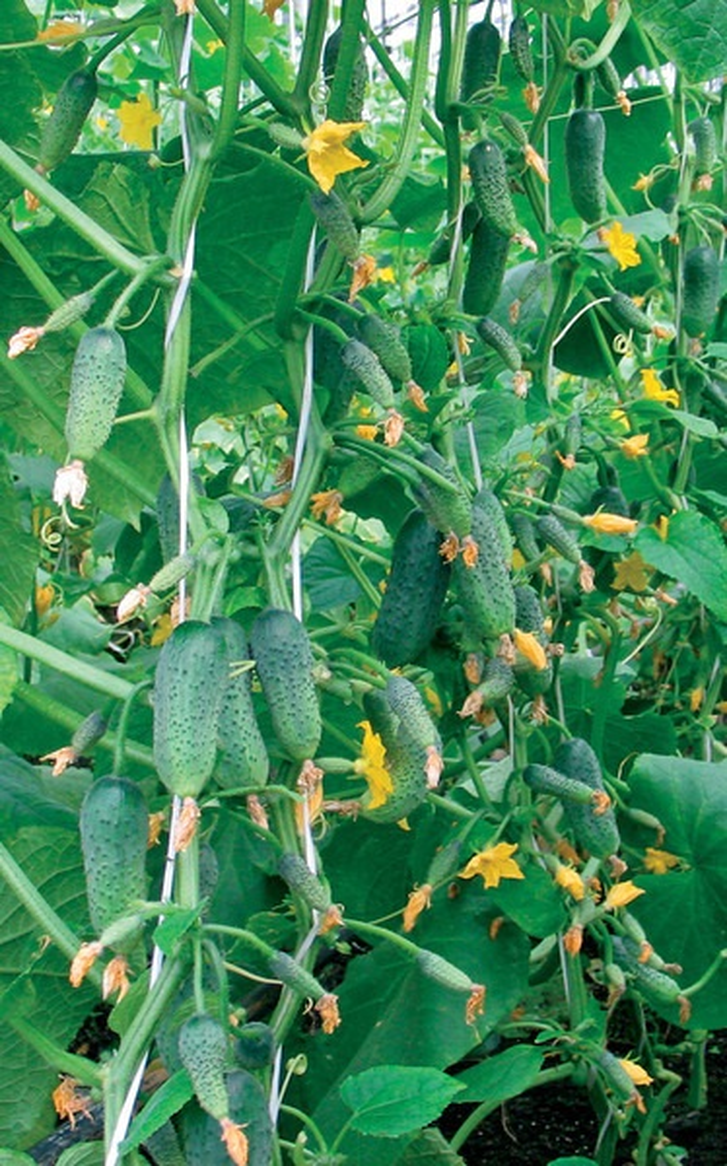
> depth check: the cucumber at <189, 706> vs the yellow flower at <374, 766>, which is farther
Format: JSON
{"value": "yellow flower"}
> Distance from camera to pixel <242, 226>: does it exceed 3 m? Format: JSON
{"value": false}
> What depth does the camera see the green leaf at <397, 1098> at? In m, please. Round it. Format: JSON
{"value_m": 1.3}
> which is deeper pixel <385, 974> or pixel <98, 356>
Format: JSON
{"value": "pixel <385, 974>"}
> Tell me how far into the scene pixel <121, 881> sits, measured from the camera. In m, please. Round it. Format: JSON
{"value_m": 1.2}
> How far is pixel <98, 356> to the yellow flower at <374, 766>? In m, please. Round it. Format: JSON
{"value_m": 0.3}
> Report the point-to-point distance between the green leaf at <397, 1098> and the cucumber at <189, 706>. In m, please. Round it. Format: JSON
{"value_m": 0.3}
